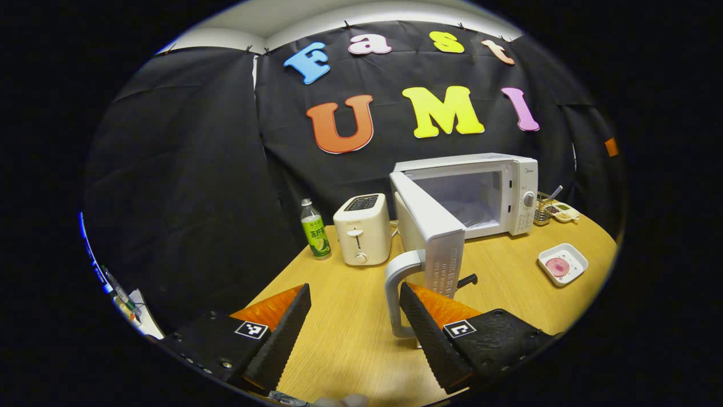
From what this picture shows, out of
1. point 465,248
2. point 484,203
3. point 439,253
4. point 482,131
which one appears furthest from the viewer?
point 482,131

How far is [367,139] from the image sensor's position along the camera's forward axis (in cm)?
72.7

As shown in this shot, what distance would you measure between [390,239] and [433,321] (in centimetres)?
40.7

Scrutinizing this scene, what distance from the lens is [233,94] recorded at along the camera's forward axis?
0.570m

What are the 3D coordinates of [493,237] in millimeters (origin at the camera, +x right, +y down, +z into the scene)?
(372, 105, 409)

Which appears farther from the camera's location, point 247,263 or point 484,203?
point 247,263

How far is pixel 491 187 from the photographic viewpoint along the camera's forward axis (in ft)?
1.378

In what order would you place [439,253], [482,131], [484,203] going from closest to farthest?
[439,253] → [484,203] → [482,131]

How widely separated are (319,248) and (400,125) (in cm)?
63.0

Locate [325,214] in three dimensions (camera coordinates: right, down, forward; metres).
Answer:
(-0.165, 0.058, 0.824)

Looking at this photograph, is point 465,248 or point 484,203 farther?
point 484,203

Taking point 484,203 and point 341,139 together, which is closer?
point 484,203

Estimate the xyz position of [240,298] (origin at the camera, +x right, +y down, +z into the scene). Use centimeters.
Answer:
(-55.1, 49.1, 59.0)

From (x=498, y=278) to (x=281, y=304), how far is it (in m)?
0.388

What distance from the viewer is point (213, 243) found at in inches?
21.33

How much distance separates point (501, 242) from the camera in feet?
1.237

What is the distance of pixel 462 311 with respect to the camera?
8.3 centimetres

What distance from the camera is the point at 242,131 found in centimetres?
65.0

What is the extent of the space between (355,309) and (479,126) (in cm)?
90.1

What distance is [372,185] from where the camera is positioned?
76.7cm

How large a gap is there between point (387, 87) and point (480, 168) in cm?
60.2

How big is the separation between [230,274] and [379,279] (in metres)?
0.656

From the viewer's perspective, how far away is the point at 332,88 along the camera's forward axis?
684 mm
